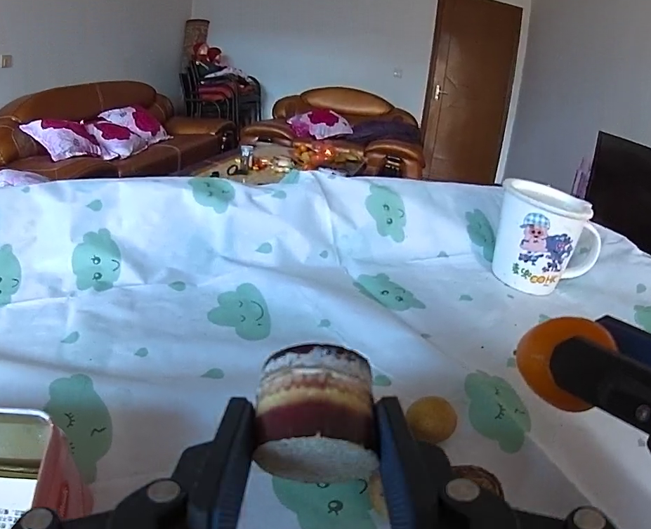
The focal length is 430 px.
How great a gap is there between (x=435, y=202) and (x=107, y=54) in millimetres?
3564

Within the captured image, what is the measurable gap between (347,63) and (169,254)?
165.95 inches

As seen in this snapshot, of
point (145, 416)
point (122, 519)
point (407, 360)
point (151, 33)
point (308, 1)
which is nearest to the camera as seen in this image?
point (122, 519)

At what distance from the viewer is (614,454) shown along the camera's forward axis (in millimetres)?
201

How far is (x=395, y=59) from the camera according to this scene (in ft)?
12.94

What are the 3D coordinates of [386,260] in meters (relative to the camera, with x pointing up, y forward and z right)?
(0.004, 0.417, 0.059)

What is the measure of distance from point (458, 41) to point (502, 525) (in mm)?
4573

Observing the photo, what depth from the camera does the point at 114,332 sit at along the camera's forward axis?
0.26 meters

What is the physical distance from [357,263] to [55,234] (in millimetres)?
278

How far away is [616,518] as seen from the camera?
15.6 centimetres

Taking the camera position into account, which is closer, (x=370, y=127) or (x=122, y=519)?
(x=122, y=519)

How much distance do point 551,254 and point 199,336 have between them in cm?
32.3

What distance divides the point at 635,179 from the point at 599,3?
1712 millimetres

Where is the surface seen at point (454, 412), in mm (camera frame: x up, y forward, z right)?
(-77, 212, 69)

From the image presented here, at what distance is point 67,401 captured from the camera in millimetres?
194

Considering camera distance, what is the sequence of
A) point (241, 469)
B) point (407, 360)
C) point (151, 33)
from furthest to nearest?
1. point (151, 33)
2. point (407, 360)
3. point (241, 469)

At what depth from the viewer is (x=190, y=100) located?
12.698 feet

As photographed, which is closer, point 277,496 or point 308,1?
point 277,496

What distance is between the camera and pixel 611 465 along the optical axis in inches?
7.61

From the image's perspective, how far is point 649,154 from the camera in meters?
1.33

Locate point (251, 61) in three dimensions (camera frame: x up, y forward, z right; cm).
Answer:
(216.3, 415.2, -75.9)

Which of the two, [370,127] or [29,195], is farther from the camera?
[370,127]

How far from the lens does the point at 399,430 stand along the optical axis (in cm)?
9.7
